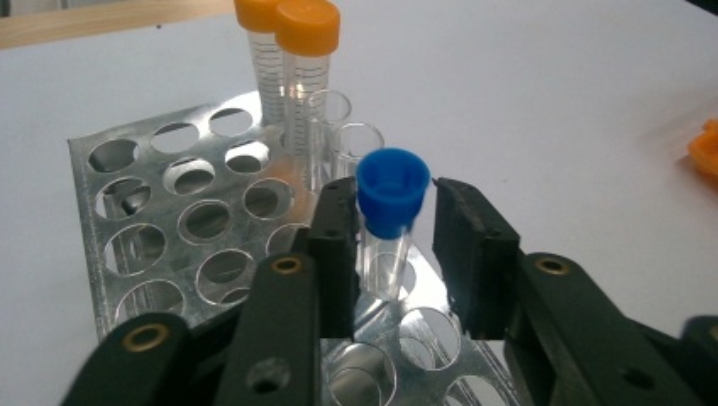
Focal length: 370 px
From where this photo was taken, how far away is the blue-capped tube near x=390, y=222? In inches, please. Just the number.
4.0
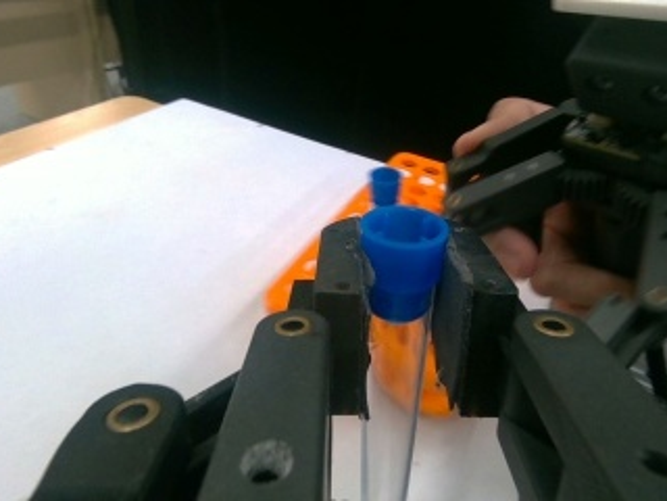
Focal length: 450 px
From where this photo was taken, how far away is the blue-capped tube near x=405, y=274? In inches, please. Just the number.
3.6
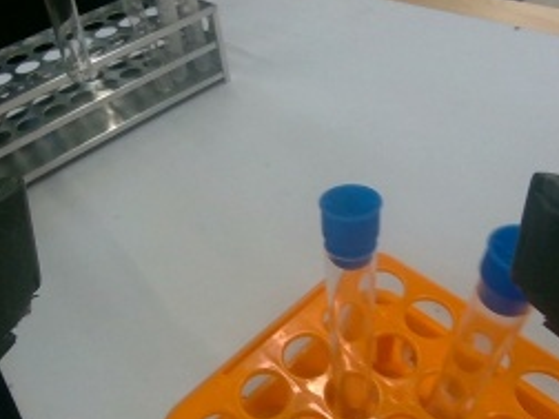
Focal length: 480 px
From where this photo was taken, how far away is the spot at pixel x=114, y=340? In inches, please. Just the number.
10.1
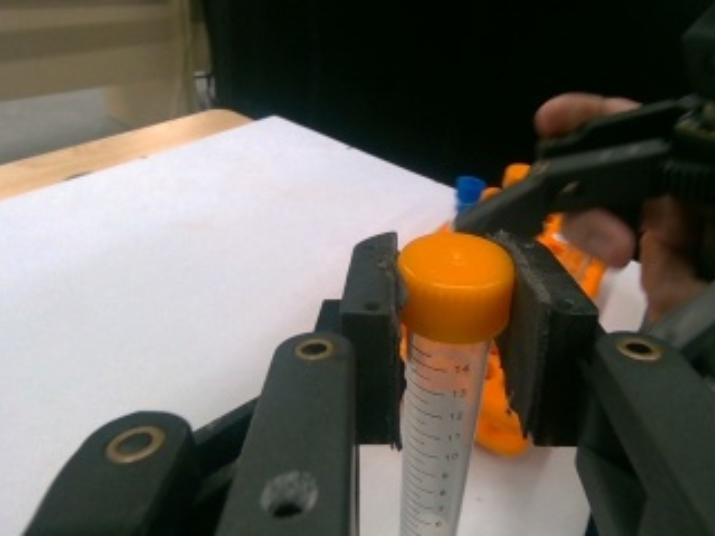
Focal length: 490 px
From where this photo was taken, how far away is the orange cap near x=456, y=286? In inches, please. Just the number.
3.0
